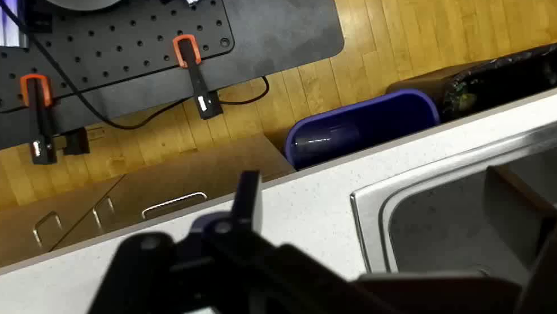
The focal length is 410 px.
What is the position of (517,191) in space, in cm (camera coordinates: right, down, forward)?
(7.8, 1.1, 13.2)

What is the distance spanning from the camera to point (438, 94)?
1087 millimetres

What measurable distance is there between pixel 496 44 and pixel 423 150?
44.53 inches

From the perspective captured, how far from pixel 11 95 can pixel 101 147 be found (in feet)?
2.904

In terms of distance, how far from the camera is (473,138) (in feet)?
1.991

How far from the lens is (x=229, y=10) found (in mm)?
525

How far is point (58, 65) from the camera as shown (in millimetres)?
499

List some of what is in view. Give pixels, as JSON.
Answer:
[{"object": "purple bin", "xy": [351, 110]}]

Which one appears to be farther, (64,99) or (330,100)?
(330,100)

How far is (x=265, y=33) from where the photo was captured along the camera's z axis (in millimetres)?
537

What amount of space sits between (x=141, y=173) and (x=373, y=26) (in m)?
0.908

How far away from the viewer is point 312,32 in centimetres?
54.5

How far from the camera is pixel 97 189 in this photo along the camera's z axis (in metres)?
1.199

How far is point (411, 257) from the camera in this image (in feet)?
2.295

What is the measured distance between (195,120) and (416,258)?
902 mm

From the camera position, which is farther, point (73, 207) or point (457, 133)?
point (73, 207)

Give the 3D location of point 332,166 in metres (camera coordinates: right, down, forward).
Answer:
(0.077, 0.013, 0.586)

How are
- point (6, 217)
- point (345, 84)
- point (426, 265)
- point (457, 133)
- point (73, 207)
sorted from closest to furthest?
point (457, 133) < point (426, 265) < point (73, 207) < point (6, 217) < point (345, 84)
